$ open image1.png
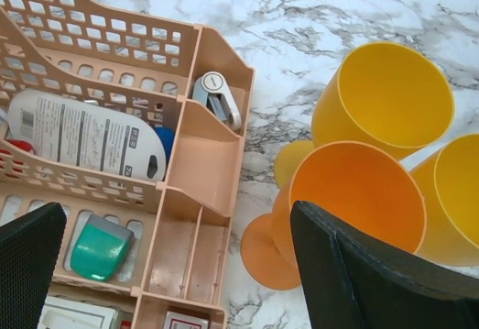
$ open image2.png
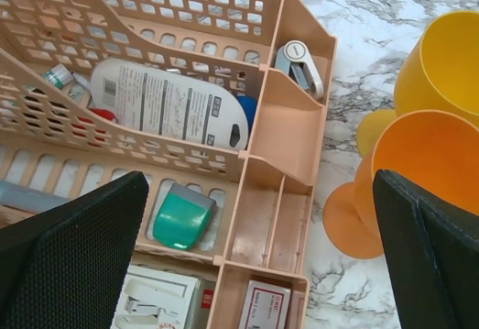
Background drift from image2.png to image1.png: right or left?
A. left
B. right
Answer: A
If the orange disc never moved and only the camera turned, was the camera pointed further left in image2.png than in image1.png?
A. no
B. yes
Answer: B
